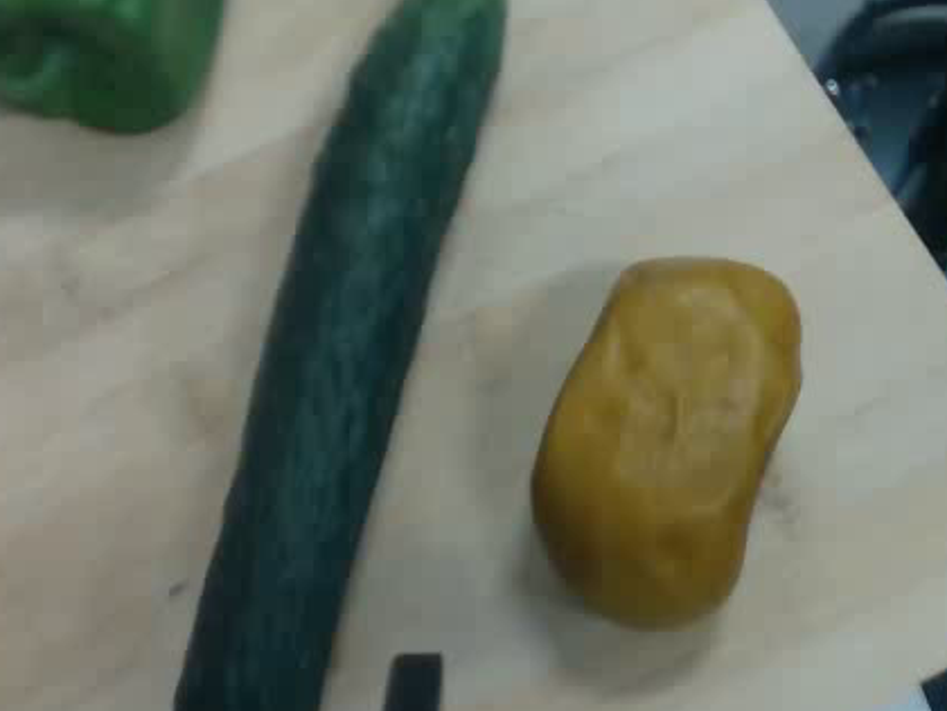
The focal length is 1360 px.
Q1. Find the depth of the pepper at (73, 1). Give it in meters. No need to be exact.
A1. Somewhere near 0.33 m.

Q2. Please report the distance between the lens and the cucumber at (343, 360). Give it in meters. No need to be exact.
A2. The camera is 0.32 m from the cucumber at (343, 360).

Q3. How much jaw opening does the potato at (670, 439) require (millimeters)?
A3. My estimate is 51 mm.

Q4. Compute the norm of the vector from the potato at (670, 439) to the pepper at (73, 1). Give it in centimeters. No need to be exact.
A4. Roughly 18 cm.

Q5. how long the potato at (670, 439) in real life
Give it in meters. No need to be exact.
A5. 0.09 m or so.

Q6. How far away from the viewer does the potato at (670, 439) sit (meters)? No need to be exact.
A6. The potato at (670, 439) sits about 0.31 m away.

